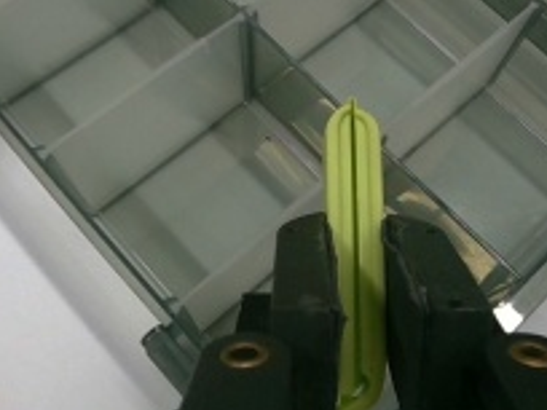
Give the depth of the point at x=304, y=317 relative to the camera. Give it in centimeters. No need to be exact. 7 cm
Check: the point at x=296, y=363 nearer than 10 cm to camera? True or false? true
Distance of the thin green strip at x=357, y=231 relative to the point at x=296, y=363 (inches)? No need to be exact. 1 in
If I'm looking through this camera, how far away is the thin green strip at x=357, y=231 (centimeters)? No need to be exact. 9 cm
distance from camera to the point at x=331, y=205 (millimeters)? 89 mm
